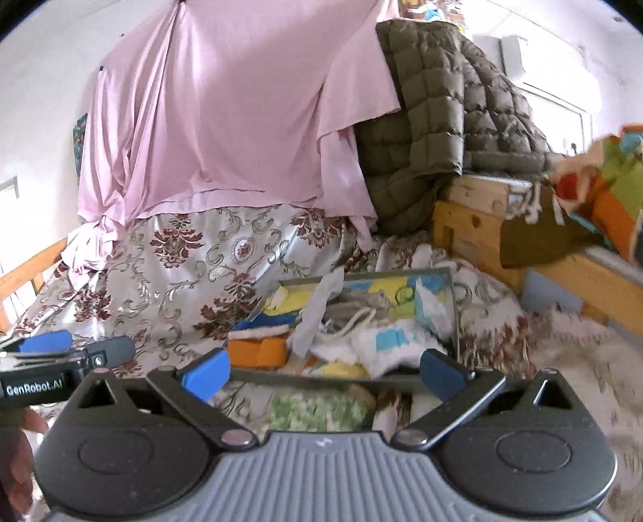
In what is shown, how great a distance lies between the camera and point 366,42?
2.116ft

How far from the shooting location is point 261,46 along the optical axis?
2.803 feet

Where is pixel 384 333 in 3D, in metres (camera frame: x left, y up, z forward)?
(-0.076, -0.069, 0.375)

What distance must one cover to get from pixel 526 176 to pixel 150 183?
3.838ft

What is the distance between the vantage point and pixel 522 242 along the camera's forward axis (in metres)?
0.399

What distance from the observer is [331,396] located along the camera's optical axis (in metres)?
0.332

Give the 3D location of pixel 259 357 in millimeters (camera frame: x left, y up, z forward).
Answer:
(94, -112, 413)

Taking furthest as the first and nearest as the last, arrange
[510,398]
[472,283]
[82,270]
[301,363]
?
[82,270]
[472,283]
[301,363]
[510,398]

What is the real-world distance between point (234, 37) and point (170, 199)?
0.701 meters

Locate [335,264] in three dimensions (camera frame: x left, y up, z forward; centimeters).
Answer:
(-2.3, 3.3, 68.0)

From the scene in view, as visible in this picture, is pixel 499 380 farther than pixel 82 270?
No

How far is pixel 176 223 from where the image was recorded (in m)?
0.727

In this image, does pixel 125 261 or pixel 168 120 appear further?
pixel 168 120

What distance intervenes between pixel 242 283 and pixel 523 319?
0.515 metres

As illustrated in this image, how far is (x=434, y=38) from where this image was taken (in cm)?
55.1

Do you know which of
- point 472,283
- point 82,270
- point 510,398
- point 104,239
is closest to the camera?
point 510,398

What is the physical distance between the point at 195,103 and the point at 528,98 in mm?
1596

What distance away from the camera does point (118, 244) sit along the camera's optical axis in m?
0.755

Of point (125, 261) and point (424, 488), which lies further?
point (125, 261)

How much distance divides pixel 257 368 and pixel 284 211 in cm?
46.2

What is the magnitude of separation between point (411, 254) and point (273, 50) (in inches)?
36.31

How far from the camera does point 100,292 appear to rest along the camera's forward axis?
0.583 meters

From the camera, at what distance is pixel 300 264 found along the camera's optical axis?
66.6 cm
